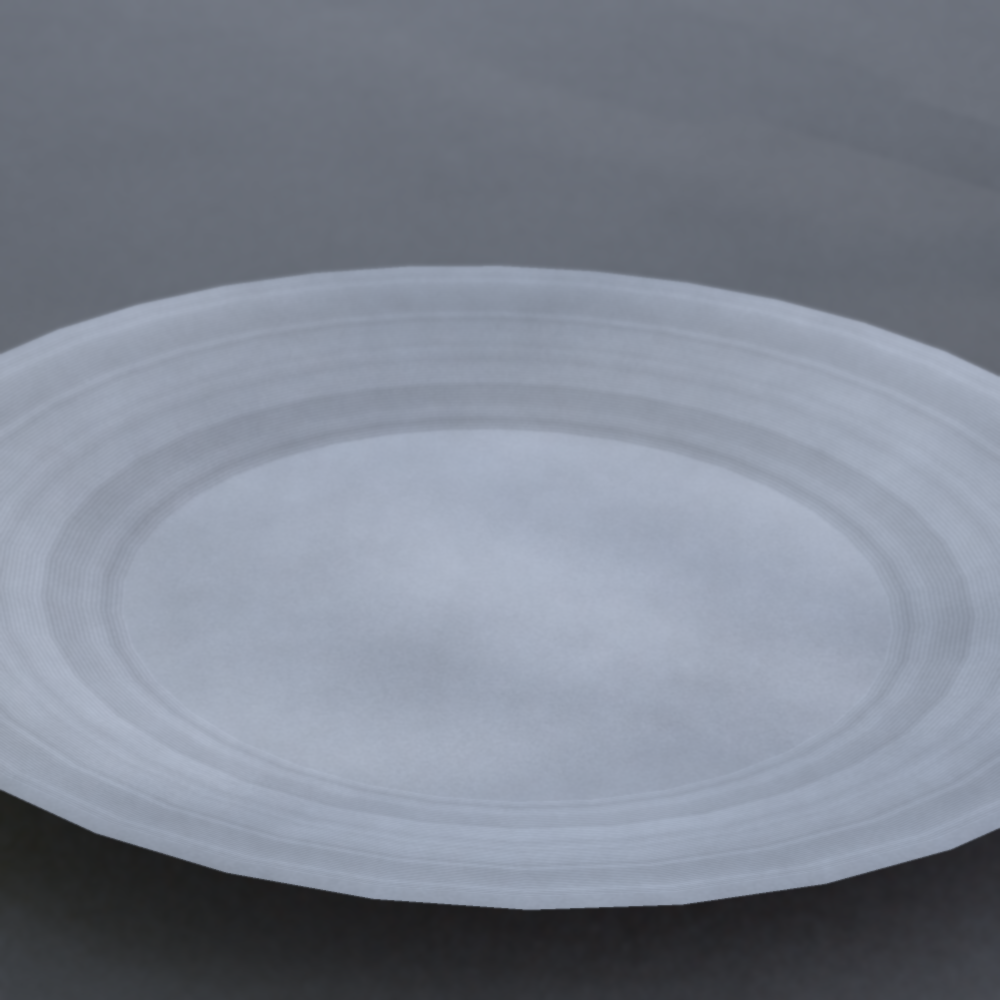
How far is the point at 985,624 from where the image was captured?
17.26 inches

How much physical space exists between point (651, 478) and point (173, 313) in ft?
0.37

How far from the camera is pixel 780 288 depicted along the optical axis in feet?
2.00

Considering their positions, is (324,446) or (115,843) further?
(324,446)

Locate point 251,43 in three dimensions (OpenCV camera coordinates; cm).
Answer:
(-8.1, -14.9, 79.2)

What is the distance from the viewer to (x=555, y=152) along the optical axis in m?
0.70

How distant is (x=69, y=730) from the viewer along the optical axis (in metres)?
0.39

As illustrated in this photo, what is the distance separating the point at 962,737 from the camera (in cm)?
39.8

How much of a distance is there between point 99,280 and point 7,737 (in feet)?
0.79

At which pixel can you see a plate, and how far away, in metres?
[502, 587], 0.456 metres

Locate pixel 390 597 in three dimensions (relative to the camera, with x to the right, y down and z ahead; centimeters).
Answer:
(-2.0, 1.8, 45.1)

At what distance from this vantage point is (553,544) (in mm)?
473

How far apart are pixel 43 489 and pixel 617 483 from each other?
11.6 cm

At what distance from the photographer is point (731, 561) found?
469mm

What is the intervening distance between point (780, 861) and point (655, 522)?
138 mm

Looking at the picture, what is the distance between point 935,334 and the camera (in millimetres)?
587

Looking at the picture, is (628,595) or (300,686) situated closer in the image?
(300,686)

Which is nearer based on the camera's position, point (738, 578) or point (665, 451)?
point (738, 578)
